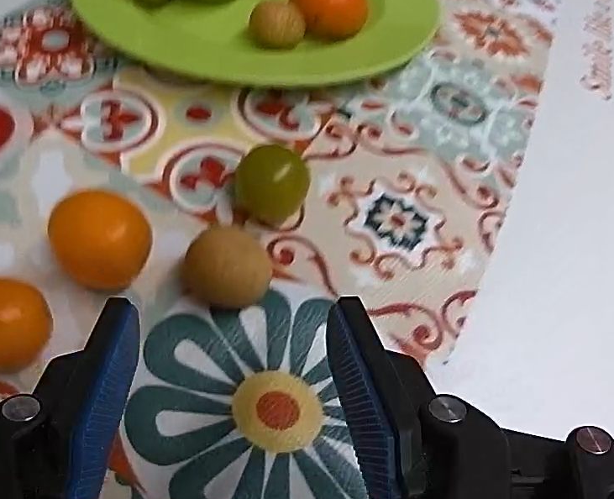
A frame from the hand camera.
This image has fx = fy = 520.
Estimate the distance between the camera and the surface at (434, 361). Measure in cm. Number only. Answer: 18.1
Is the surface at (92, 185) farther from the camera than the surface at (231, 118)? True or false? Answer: False.
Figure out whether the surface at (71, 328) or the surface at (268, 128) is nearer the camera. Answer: surface at (71, 328)
